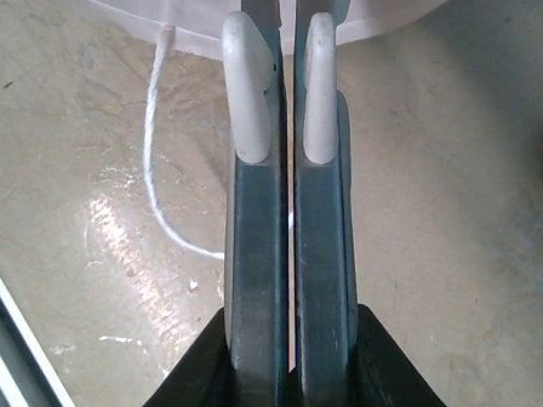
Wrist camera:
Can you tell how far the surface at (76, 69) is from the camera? Around 26.6 centimetres.
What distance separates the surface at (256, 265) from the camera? Around 7.7 centimetres.
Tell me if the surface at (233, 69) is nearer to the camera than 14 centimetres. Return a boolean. True
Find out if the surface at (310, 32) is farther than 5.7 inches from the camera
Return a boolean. False
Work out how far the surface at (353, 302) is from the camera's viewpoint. Around 7.7 centimetres.
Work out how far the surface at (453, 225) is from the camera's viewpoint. Around 24.8 centimetres.
